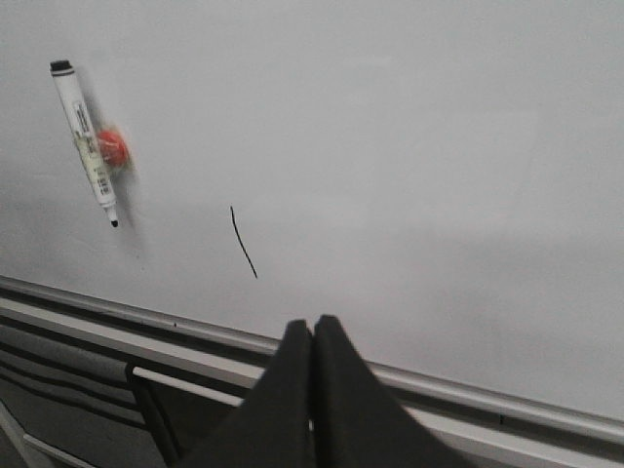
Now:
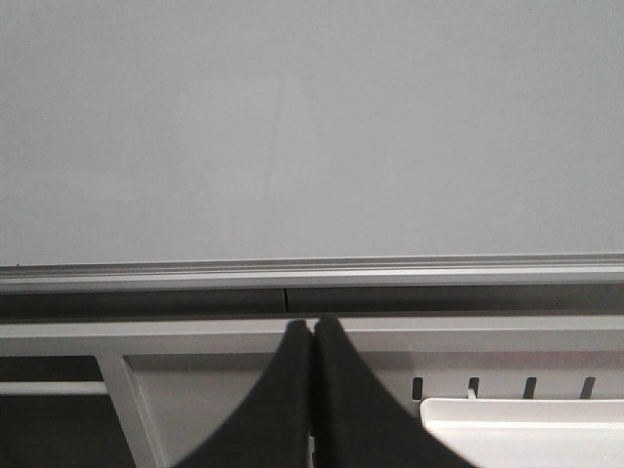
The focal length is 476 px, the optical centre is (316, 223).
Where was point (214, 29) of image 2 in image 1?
[517, 226]
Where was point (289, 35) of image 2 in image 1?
[591, 240]
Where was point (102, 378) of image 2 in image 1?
hidden
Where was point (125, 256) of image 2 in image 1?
[397, 364]
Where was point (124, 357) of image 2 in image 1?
hidden
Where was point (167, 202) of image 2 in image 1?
[442, 337]
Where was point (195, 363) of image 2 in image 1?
hidden
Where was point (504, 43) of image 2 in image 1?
out of view
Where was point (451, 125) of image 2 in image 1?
out of view
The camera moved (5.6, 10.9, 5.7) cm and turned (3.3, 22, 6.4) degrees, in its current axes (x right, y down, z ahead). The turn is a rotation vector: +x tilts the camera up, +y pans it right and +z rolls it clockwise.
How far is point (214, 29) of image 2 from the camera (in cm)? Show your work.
Same point in image 1: (517, 226)
Lens distortion: small
Corrected for the turn = (517, 226) rotated by (-3.3, -22, -6.4) degrees = (324, 242)
Disparity in y = 242 - 29 = 213 px
Pixels from centre = 242 - 223 = 19 px
Depth = (focal length × move down - pixels from centre × move ahead) / disparity = (476 × 10.9 - 19 × 5.7) / 213 = (5188.4 - 108.3) / 213 = 5080.1 / 213 = 23.9 cm
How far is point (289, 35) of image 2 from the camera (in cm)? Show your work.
Same point in image 1: (591, 240)
Lens distortion: small
Corrected for the turn = (591, 240) rotated by (-3.3, -22, -6.4) degrees = (385, 246)
Disparity in y = 246 - 35 = 211 px
Pixels from centre = 246 - 223 = 23 px
Depth = (focal length × move down - pixels from centre × move ahead) / disparity = (476 × 10.9 - 23 × 5.7) / 211 = (5188.4 - 131.1) / 211 = 5057.3 / 211 = 24.0 cm
